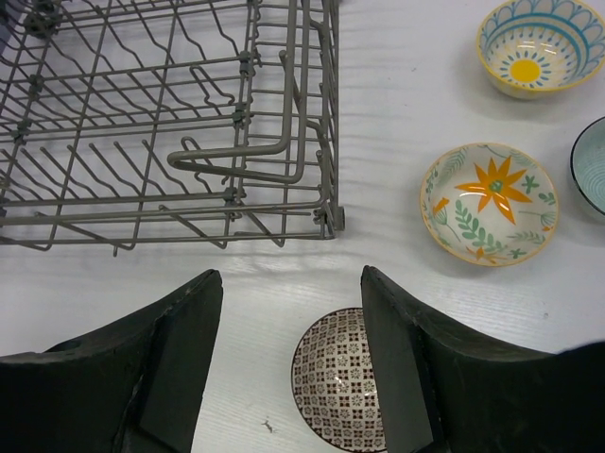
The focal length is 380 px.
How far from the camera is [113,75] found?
0.501 metres

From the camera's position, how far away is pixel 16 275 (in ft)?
1.550

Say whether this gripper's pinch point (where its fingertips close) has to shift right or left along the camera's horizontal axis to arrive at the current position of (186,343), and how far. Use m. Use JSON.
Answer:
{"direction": "left", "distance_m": 0.028}

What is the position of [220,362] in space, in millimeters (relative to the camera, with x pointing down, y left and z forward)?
(142, 89, 396)

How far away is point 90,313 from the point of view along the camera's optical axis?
439 mm

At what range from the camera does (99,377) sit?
6.1 cm

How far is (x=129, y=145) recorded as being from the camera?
46.6cm

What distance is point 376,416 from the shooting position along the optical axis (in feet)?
1.087

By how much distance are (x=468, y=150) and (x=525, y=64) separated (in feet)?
0.507

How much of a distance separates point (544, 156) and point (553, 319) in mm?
171

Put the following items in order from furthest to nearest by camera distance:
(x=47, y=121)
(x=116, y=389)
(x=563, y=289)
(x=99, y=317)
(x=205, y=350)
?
(x=47, y=121), (x=99, y=317), (x=563, y=289), (x=205, y=350), (x=116, y=389)

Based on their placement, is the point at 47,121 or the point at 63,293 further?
the point at 47,121

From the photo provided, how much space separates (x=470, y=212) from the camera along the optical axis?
0.385 m

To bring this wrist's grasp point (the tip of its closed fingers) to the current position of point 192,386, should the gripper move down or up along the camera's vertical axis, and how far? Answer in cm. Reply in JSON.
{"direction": "down", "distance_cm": 2.7}

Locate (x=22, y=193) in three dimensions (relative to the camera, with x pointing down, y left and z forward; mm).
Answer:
(-46, 362, 473)

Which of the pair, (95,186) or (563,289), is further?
(95,186)

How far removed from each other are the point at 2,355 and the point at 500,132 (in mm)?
636

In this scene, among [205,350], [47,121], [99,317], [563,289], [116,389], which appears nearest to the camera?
[116,389]

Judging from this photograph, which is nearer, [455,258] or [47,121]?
[455,258]

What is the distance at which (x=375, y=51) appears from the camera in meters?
0.472

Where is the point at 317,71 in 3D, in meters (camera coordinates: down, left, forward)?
(-0.194, -0.015, 0.454)

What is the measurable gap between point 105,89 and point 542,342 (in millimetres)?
590

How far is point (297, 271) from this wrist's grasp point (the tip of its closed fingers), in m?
0.263

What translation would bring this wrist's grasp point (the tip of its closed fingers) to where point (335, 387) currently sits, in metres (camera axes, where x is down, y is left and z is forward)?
(0.127, -0.034, 0.196)

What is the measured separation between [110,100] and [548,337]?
0.576 metres

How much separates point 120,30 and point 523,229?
57.4 centimetres

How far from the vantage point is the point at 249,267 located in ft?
1.384
